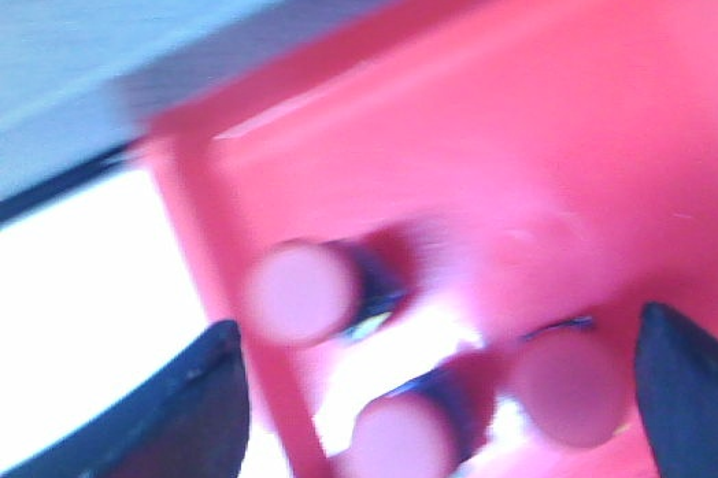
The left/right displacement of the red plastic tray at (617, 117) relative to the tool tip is 8 cm to the right.
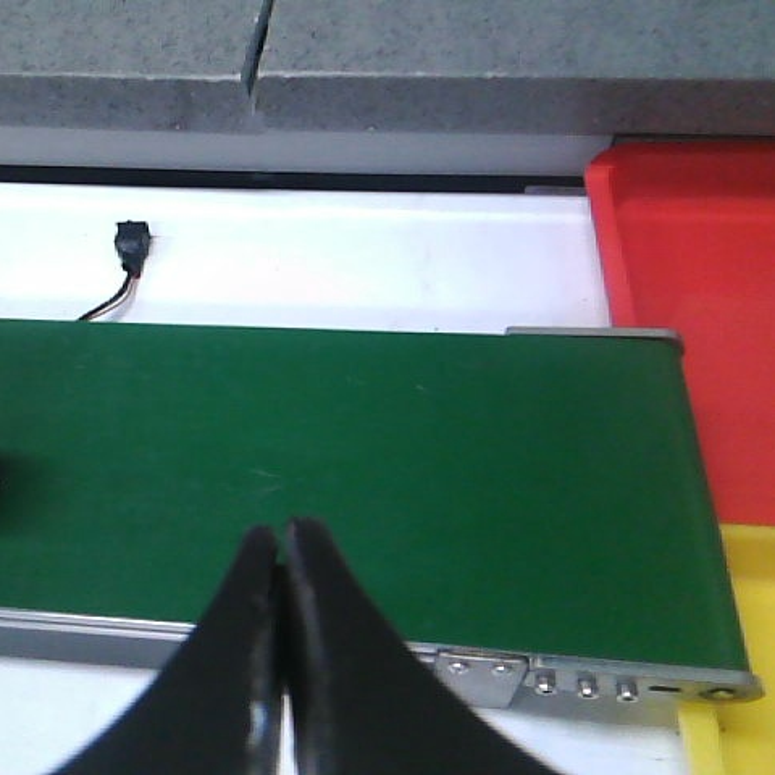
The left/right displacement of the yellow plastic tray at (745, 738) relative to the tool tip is 19 cm to the right.
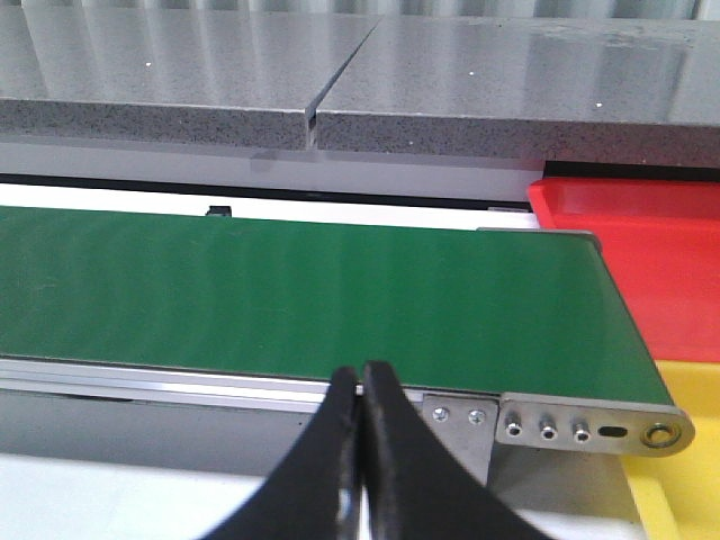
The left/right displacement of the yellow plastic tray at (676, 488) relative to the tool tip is 16 cm to the right.
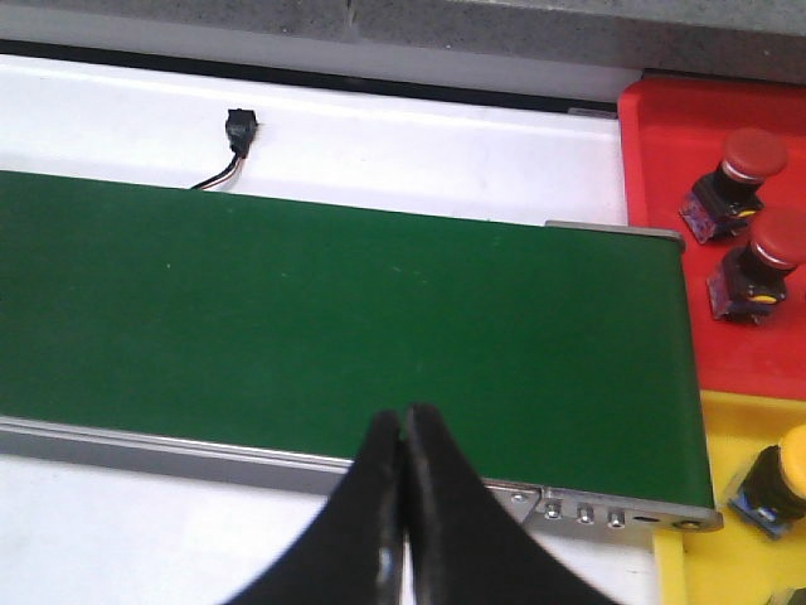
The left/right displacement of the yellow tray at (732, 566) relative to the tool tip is 17 cm to the right.
